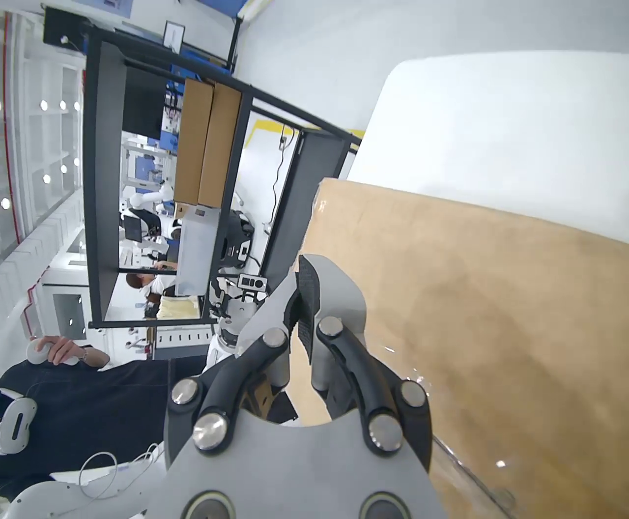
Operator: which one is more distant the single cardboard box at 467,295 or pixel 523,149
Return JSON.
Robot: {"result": "pixel 523,149"}
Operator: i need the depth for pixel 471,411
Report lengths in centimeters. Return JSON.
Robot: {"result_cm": 11.6}
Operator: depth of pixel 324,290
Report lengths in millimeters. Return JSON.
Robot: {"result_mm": 94}
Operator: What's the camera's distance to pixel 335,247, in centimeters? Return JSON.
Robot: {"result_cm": 21.3}
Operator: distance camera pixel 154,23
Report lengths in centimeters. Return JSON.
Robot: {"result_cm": 214.5}
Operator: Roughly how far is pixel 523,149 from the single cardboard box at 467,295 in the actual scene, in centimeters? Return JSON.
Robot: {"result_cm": 21.7}
